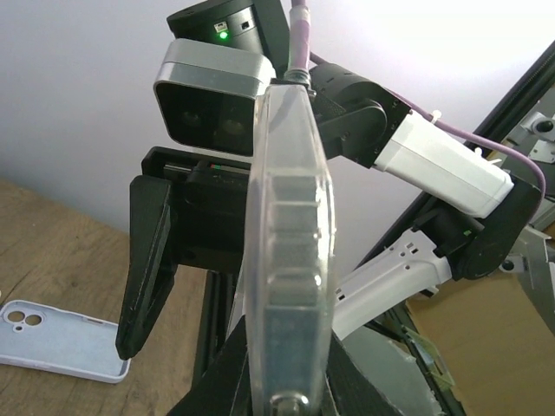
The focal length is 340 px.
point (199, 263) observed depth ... 0.210 m
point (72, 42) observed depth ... 0.536 m
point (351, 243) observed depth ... 0.760 m
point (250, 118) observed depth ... 0.138 m
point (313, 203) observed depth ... 0.051 m
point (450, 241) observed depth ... 0.389 m
